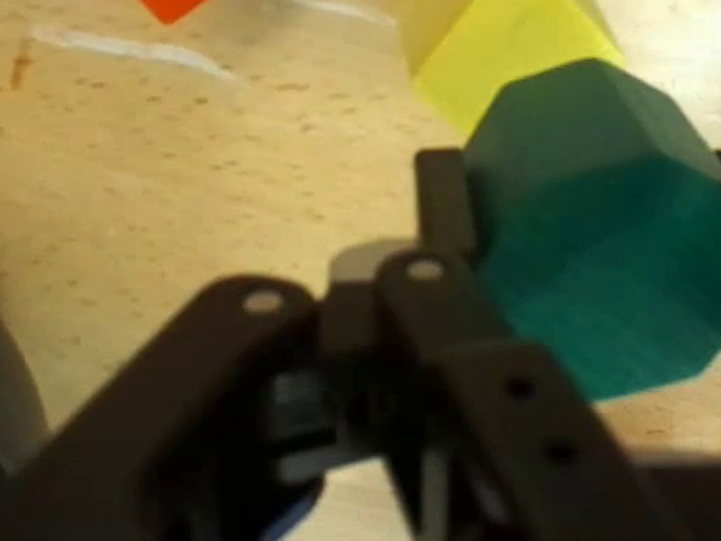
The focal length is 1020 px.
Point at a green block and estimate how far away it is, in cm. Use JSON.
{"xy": [613, 216], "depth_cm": 13.6}
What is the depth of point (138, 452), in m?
0.09
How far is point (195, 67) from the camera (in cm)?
22.5
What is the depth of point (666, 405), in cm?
30.0
